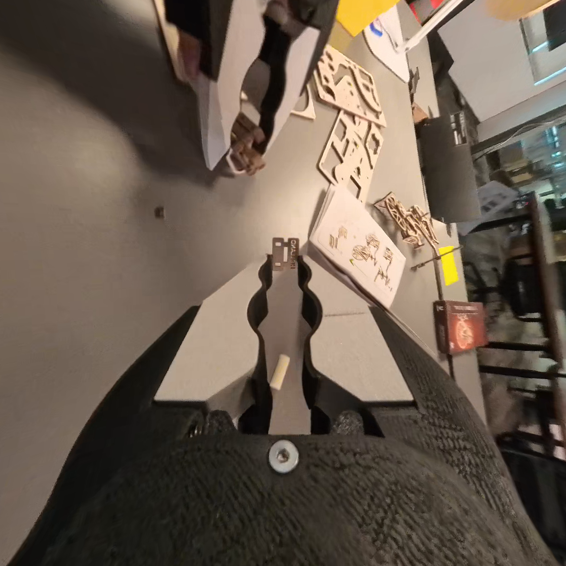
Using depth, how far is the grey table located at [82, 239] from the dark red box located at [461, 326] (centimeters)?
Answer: 57.5 cm
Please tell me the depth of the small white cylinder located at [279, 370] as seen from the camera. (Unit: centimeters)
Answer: 22.2 cm
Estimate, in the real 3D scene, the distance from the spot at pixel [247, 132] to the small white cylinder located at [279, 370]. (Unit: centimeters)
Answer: 19.5 cm
